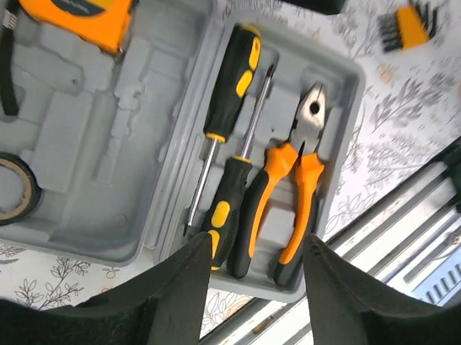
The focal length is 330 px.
**Moving sideways at a steady speed, the orange tape measure near (77, 14) would exit the picture quickest by heading which way, left or right?**
Left.

**Cutting away the image from the top down, is the black tape roll near (9, 187) gone before the orange tape measure near (77, 14)?**
No.

